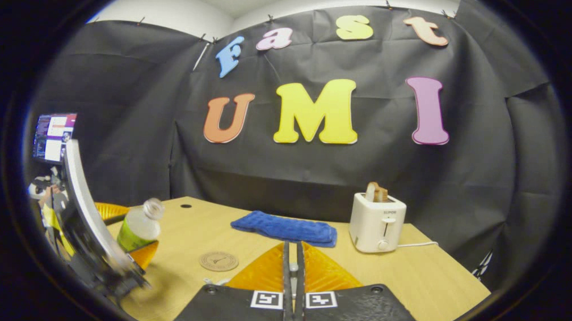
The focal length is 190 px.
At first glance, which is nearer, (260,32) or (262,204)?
(262,204)

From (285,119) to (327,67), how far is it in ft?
1.13

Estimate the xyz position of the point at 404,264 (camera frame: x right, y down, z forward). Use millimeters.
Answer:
(282, 287, 301)

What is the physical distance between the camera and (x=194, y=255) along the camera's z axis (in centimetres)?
35.8

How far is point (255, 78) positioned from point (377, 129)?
2.219ft

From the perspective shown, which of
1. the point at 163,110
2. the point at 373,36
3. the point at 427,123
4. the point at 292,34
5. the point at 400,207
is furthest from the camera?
the point at 163,110

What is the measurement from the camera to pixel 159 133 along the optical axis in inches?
36.78

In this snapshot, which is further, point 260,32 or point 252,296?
point 260,32

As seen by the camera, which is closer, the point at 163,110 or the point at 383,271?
the point at 383,271

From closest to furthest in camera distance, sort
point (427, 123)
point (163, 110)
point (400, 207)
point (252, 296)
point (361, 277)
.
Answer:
point (252, 296) → point (361, 277) → point (400, 207) → point (427, 123) → point (163, 110)

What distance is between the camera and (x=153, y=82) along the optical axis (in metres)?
0.89

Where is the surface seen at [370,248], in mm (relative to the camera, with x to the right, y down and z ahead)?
(216, 260, 386)

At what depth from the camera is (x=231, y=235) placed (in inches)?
20.22

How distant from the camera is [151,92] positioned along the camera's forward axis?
0.89 m

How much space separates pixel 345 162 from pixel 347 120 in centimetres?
18.2

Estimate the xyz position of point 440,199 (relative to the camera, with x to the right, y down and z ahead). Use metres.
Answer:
(0.547, 0.158, 0.464)

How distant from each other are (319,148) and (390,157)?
0.27 metres

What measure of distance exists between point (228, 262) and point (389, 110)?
731mm

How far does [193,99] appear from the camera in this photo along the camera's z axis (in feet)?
3.44

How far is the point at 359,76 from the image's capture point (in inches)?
25.16

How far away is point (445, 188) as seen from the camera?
453mm

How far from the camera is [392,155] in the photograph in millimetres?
555

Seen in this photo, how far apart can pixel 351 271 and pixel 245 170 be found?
2.001ft
